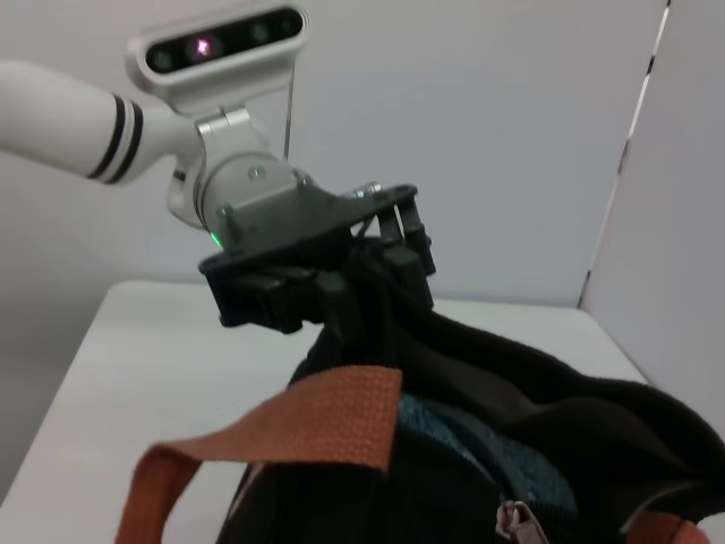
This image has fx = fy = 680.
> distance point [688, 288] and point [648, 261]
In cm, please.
approximately 7.7 cm
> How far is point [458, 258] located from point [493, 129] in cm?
approximately 16.5 cm
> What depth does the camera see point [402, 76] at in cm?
approximately 75.3 cm
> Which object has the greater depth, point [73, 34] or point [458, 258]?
point [458, 258]
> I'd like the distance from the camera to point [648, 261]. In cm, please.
approximately 77.4 cm
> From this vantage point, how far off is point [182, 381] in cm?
approximately 64.2 cm
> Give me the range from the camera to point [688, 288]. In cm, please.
approximately 70.3 cm
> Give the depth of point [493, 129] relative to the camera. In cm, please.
approximately 79.1 cm
